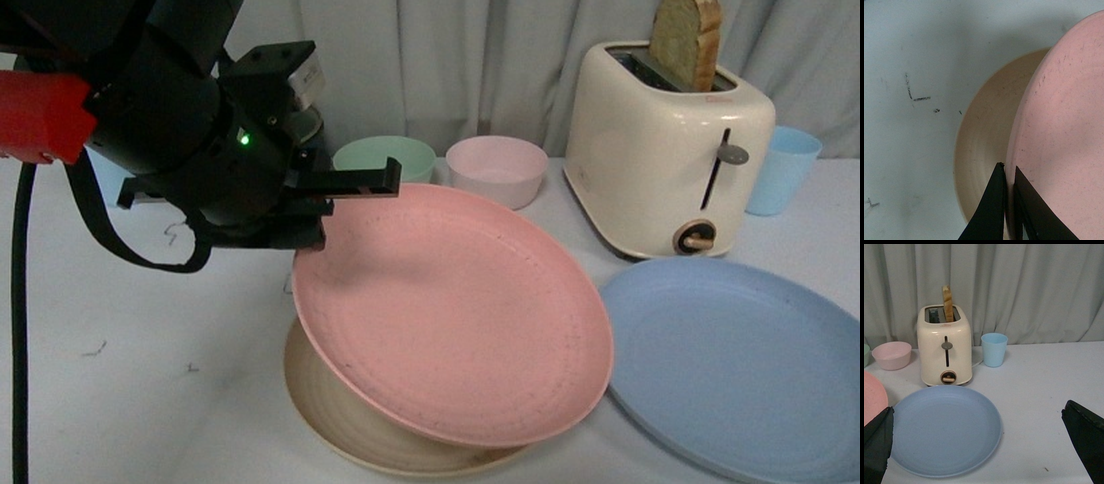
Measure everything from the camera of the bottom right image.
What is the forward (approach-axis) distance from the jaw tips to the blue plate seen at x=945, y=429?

approximately 21.3 cm

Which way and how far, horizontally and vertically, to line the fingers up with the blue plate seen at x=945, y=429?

left 2.4 cm / down 25.4 cm

